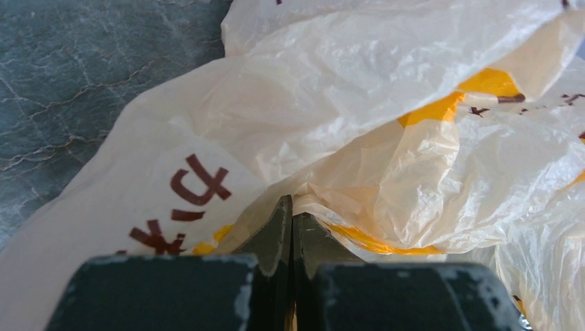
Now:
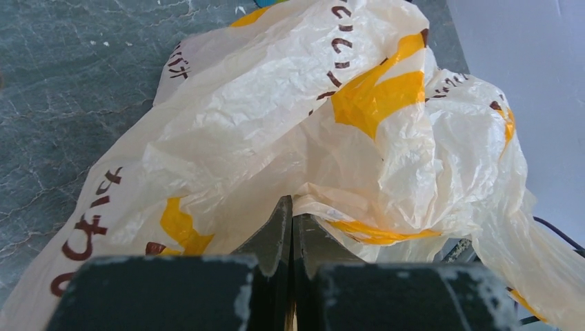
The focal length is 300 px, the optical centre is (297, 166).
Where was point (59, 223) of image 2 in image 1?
[106, 131]
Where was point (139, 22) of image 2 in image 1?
out of view
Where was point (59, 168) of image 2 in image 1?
[109, 61]
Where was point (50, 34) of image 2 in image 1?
out of view
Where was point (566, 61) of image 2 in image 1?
out of view
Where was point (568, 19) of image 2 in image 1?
out of view
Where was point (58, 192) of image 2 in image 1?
[106, 91]
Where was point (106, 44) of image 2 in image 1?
out of view
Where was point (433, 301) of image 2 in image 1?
on the gripper
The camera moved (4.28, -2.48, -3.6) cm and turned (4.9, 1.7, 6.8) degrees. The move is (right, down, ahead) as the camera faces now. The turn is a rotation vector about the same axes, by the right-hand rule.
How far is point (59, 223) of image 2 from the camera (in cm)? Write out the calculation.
Same point in image 1: (106, 131)
Lens distortion: small
Corrected for the turn = (106, 131) rotated by (-4.9, -1.7, -6.8) degrees = (93, 180)
Shift in y = 180 − 223 = -43 px
Pixels from centre = 180 − 166 = 14 px
Depth = (focal length × move down − pixels from centre × move ahead) / shift = (300 × (-2.48) − 14 × (-3.6)) / (-43) = (-744 − (-50.4)) / (-43) = -693.6 / (-43) = 16.1 cm
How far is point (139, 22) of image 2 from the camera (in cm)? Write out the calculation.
Same point in image 1: out of view, so can't triangulate
Estimated depth ≈ 20.6 cm
